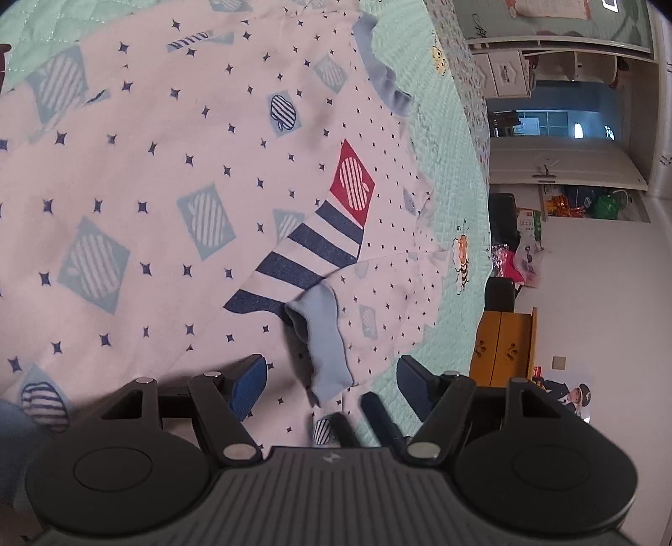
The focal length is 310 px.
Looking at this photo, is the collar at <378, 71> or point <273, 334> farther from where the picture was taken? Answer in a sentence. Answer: In this photo, of the collar at <378, 71> and point <273, 334>, the more distant one is the collar at <378, 71>.
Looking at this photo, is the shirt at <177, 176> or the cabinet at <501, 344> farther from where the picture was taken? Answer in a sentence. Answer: In this photo, of the shirt at <177, 176> and the cabinet at <501, 344>, the more distant one is the cabinet.
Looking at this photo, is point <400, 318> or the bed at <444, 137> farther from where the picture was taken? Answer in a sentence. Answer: In this photo, of point <400, 318> and the bed at <444, 137>, the more distant one is the bed at <444, 137>.
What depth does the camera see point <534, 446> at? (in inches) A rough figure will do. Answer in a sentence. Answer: From the viewpoint of this photo, point <534, 446> is 2 inches away.
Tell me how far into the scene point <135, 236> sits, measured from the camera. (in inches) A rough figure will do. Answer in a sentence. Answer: In camera coordinates, point <135, 236> has a depth of 4 inches.
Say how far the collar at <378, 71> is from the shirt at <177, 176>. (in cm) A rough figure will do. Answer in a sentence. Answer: The segment joining the collar at <378, 71> and the shirt at <177, 176> has a length of 23 centimetres.
